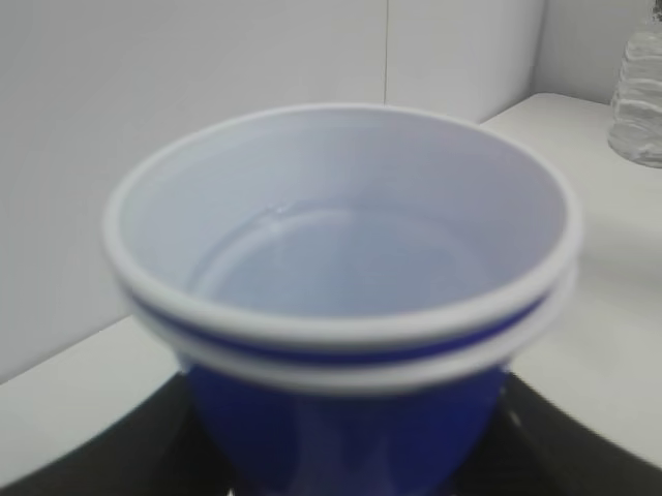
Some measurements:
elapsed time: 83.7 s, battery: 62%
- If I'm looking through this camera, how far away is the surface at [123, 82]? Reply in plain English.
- That's 0.32 meters.
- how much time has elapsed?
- 83.7 s
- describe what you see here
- a blue cup with a pale inside is held up close between dark gripper fingers, with a white surface and a clear ridged object behind it.
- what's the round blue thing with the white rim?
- it's a cup, seen close up.
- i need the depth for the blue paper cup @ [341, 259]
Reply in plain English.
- 0.12 meters, roughly.
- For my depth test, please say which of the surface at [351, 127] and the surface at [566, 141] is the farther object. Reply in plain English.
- I'd go with the surface at [566, 141].
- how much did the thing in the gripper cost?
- can't tell from a photo
